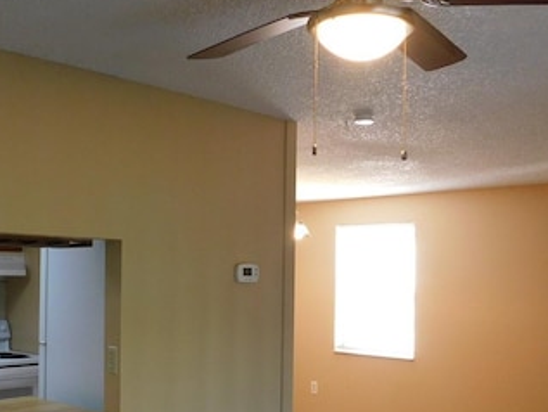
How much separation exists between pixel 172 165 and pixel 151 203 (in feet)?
0.71

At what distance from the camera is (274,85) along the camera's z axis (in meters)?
3.04

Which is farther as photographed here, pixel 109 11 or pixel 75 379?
pixel 75 379

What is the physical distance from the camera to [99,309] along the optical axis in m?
3.18

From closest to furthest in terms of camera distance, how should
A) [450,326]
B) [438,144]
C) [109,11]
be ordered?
[109,11] → [438,144] → [450,326]

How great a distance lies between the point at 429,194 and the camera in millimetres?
6320

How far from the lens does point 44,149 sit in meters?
2.71

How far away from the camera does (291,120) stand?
12.0 ft

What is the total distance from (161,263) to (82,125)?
69 centimetres

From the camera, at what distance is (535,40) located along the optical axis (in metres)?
2.47

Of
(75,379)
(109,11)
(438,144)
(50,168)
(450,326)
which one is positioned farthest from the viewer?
(450,326)

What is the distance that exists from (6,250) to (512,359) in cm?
416

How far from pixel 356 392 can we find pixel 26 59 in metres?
4.87

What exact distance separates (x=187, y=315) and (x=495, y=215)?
3.61 metres

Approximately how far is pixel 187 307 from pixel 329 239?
3.98m

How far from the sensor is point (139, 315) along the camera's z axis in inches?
117

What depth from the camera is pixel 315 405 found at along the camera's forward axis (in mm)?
6901

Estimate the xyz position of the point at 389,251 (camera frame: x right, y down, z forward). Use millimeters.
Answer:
(1109, 449, 6622)

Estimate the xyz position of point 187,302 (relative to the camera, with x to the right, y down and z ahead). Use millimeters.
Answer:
(-403, 448, 3160)

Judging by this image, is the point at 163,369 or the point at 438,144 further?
the point at 438,144

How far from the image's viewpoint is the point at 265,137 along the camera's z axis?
358 centimetres

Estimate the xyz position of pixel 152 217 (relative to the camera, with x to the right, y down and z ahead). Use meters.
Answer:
(-0.54, 0.05, 3.06)

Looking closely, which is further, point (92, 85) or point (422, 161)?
point (422, 161)
